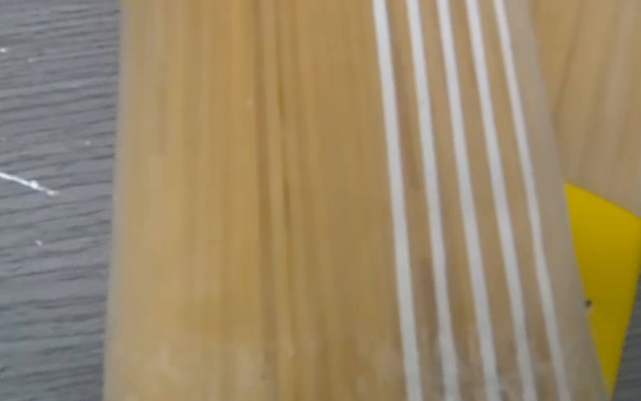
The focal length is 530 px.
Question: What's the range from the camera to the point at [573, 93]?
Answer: The camera is 4.2 inches from the point at [573, 93].

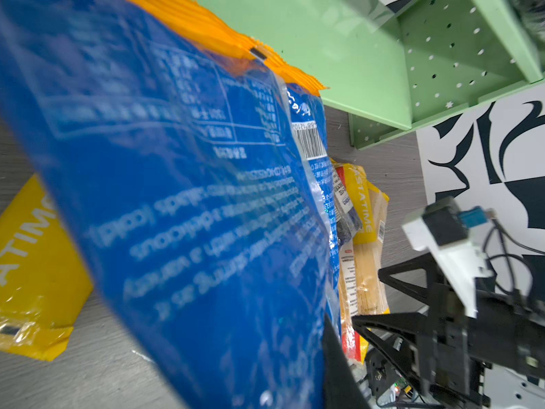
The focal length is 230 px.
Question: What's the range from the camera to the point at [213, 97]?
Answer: The camera is 3.3 inches from the point at [213, 97].

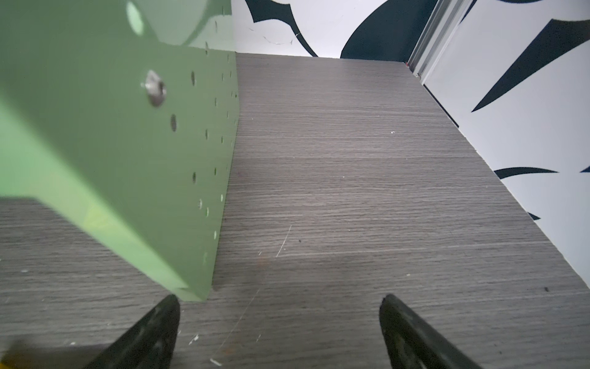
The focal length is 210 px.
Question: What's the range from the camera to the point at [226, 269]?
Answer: The camera is 5.9 inches from the point at [226, 269].

